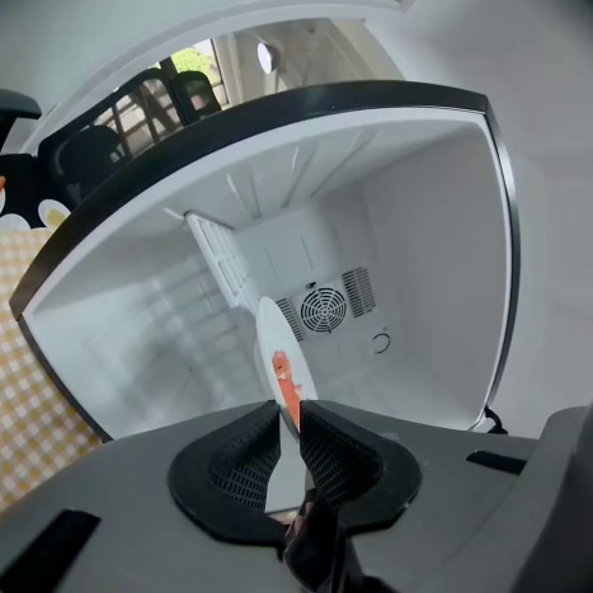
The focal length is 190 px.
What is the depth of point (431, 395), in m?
0.26
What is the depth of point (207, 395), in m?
0.32
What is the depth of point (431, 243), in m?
0.19
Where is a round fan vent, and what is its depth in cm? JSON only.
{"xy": [324, 307], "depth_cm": 31.9}
